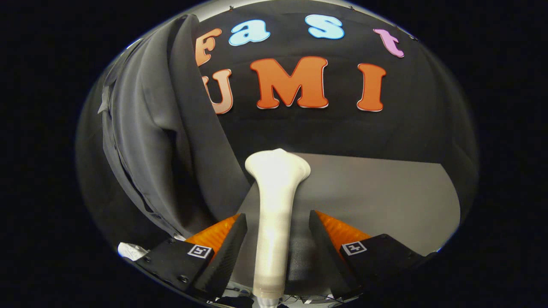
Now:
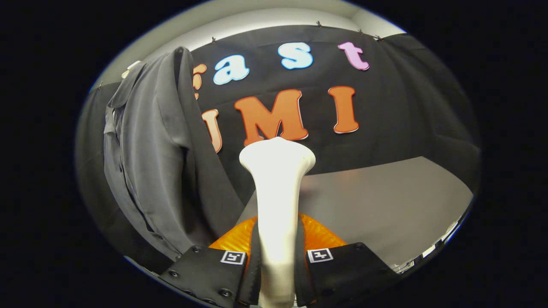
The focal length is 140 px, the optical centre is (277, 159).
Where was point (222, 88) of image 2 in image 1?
[238, 49]
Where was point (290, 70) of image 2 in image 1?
[317, 39]
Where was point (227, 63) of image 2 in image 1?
[246, 27]
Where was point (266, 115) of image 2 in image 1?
[285, 78]
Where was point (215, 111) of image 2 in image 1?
[227, 71]
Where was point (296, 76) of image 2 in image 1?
[324, 45]
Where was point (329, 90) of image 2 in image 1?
[359, 66]
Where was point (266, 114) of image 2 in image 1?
[284, 77]
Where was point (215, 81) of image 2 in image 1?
[231, 42]
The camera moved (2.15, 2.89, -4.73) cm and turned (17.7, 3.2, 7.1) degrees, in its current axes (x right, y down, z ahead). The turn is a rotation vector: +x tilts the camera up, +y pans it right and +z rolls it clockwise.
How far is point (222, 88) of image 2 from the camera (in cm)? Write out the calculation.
Match in image 1: (238, 49)
Lens distortion: too large to triangulate
Depth ≈ 72.6 cm
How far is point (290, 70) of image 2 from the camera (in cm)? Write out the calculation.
Match in image 1: (317, 39)
Lens distortion: too large to triangulate
Depth ≈ 66.4 cm
